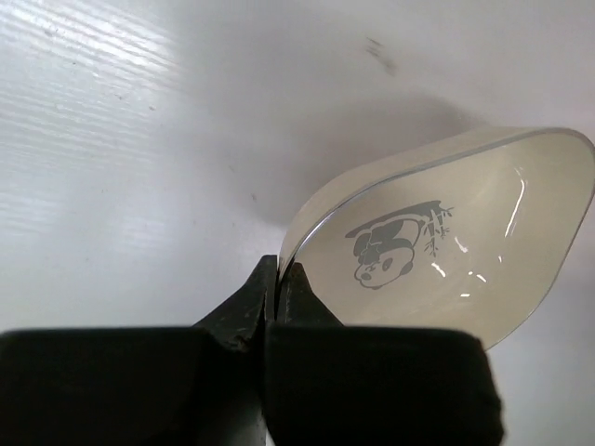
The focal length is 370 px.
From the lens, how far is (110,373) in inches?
1.23

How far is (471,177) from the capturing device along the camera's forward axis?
18.5 cm

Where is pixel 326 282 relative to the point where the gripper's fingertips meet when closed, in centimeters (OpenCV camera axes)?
(2.1, 1.1, 3.1)

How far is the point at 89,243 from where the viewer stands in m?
0.23

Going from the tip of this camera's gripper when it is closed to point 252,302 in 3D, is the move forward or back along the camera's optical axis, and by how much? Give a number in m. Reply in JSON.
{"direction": "back", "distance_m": 0.054}

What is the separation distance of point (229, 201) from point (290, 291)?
144 mm

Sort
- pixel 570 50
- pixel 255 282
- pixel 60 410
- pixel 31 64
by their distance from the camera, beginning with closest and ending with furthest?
1. pixel 60 410
2. pixel 255 282
3. pixel 31 64
4. pixel 570 50

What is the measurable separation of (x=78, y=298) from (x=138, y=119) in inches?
4.97

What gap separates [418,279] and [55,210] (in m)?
0.21

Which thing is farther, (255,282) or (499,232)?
(499,232)

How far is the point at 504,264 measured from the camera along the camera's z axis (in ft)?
0.67

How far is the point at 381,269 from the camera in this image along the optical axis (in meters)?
0.19

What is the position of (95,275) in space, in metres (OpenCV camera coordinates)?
(-0.131, 0.032, 0.236)

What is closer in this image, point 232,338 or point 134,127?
point 232,338

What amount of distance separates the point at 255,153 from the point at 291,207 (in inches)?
1.78

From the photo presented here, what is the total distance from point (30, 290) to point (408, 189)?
0.775 feet

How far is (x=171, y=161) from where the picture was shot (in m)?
0.22

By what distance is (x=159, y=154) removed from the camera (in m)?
0.21

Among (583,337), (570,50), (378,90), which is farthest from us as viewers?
(583,337)

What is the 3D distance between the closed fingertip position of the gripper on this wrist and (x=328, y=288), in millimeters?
42

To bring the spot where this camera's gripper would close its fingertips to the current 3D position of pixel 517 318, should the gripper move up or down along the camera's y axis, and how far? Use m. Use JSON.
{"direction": "down", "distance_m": 0.035}

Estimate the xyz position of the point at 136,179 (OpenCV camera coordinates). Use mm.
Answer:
(-96, -28, 218)

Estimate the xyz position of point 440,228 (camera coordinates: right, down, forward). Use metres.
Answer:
(0.075, 0.001, 0.192)

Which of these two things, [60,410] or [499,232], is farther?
[499,232]

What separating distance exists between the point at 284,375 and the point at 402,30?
0.24 m

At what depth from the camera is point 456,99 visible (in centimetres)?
25.0

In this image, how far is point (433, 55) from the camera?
0.764 feet
